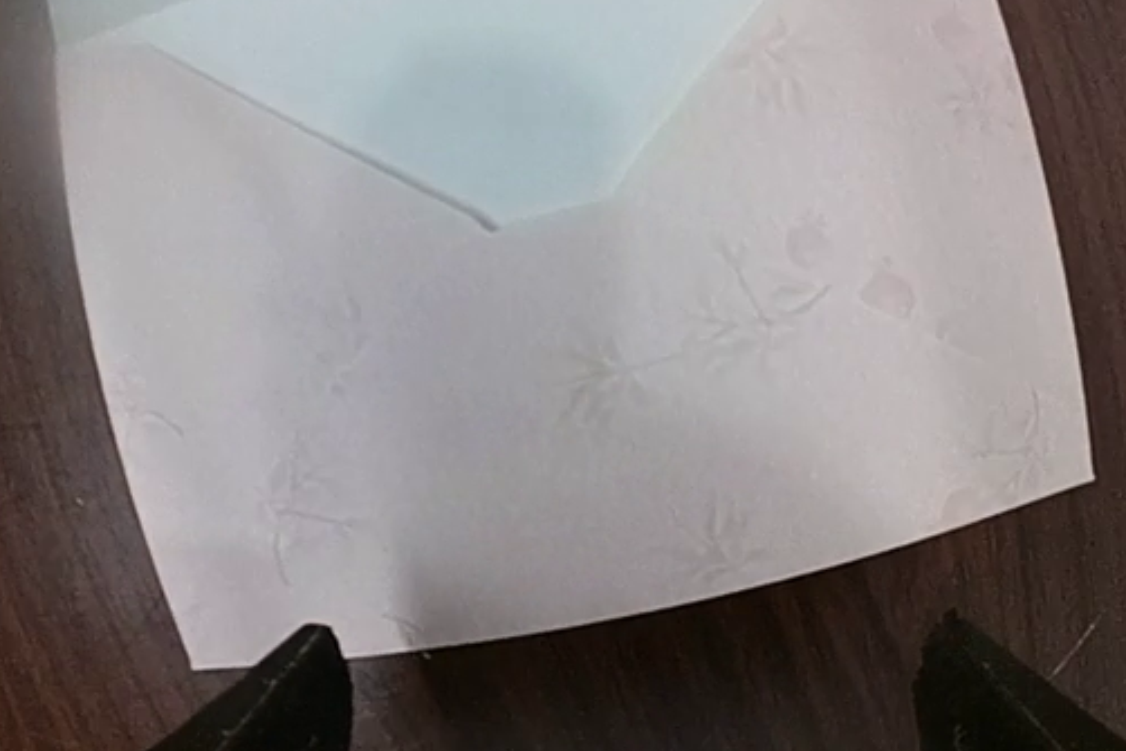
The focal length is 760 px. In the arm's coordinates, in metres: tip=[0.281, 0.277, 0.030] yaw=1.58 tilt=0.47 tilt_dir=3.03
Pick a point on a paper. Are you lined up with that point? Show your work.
Paper: pixel (411, 429)
Where the gripper would land: (628, 621)
Error right in the image ≈ -0.033 m
Error up in the image ≈ 0.032 m
Image right, in the arm's axes = (cos(yaw), sin(yaw)) = (cos(1.58), sin(1.58)) = (-0.009, 1.000)
Image up, in the arm's axes = (-sin(yaw), cos(yaw)) = (-1.000, -0.009)
Move = error right · image right + error up · image up = -0.033 · (-0.009, 1.000) + 0.032 · (-1.000, -0.009) = (-0.032, -0.033) m
Goal = tip + move = (0.281, 0.277) + (-0.032, -0.033) = (0.249, 0.244) m
Length of the move = √((-0.032)² + (-0.033)²) = 0.046 m
Lined up (within 0.02 m)? 0.046 ≥ 0.02, so no
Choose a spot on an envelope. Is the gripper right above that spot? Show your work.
Envelope: pixel (559, 211)
Where the gripper would land: (628, 621)
Error right in the image ≈ -0.009 m
Error up in the image ≈ 0.064 m
Image right, in the arm's axes = (cos(yaw), sin(yaw)) = (cos(1.58), sin(1.58)) = (-0.009, 1.000)
Image up, in the arm's axes = (-sin(yaw), cos(yaw)) = (-1.000, -0.009)
Move = error right · image right + error up · image up = -0.009 · (-0.009, 1.000) + 0.064 · (-1.000, -0.009) = (-0.064, -0.010) m
Goal = tip + move = (0.281, 0.277) + (-0.064, -0.010) = (0.217, 0.267) m
Length of the move = √((-0.064)² + (-0.010)²) = 0.065 m
Lined up (within 0.02 m)? 0.065 ≥ 0.02, so no
